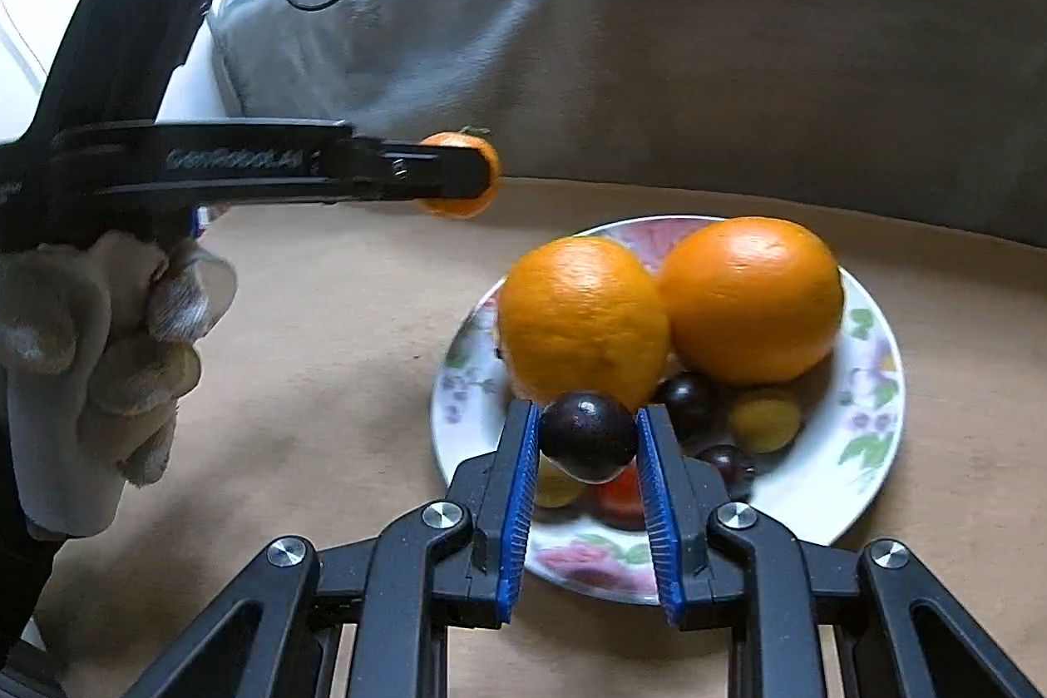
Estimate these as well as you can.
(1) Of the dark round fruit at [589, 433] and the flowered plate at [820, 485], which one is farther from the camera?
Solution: The flowered plate is more distant.
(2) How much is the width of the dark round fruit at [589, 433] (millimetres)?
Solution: Around 23 mm across.
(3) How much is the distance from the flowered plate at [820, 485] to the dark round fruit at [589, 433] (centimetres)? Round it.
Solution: About 9 cm.
